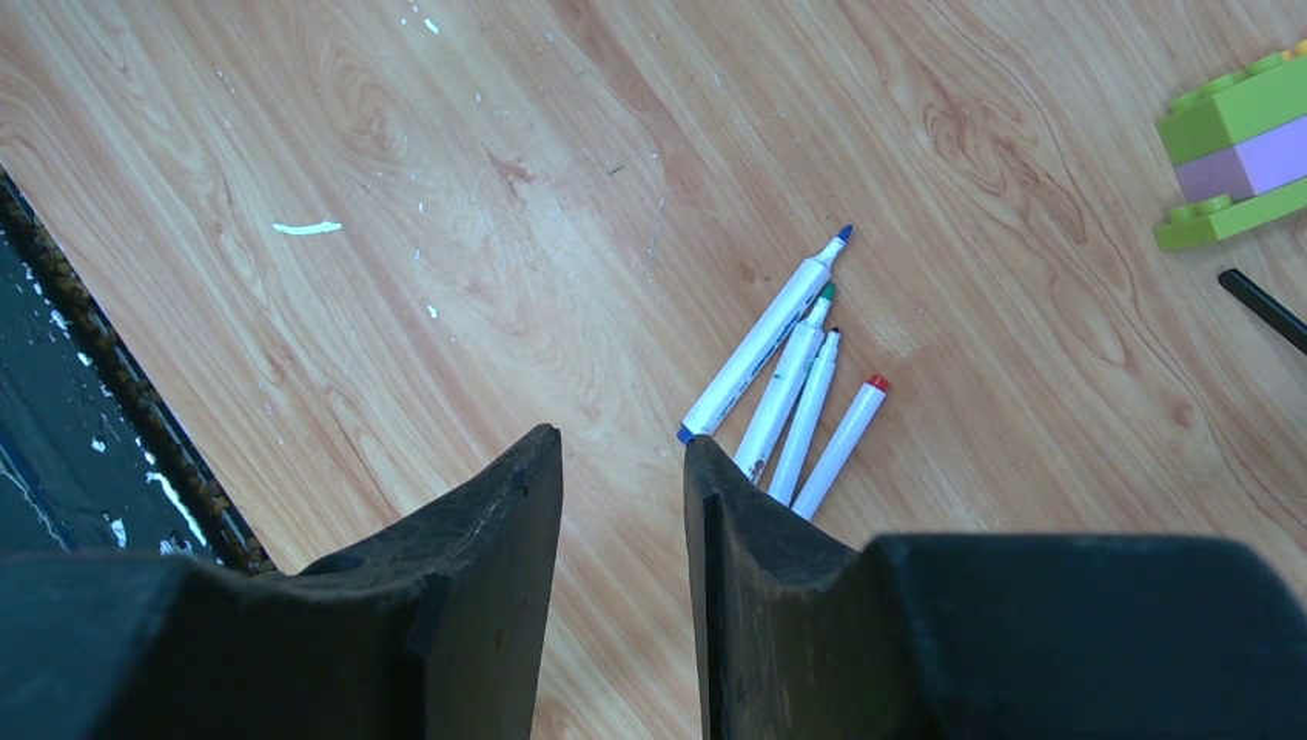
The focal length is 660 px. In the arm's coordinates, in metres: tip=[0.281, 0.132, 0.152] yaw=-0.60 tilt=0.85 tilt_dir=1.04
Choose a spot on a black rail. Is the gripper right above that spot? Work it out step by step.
Black rail: at (60, 447)
Spot straight below the gripper: (661, 397)
Error right in the image ≈ -0.298 m
Error up in the image ≈ -0.026 m
Image right, in the arm's axes = (cos(yaw), sin(yaw)) = (cos(-0.60), sin(-0.60)) = (0.825, -0.565)
Image up, in the arm's axes = (-sin(yaw), cos(yaw)) = (0.565, 0.825)
Move = error right × image right + error up × image up = -0.298 × (0.825, -0.565) + (-0.026) × (0.565, 0.825) = (-0.261, 0.147) m
Goal = tip + move = (0.281, 0.132) + (-0.261, 0.147) = (0.020, 0.279) m
Length of the move = √((-0.261)² + 0.147²) = 0.300 m
Lined up (within 0.02 m)? 0.300 ≥ 0.02, so no
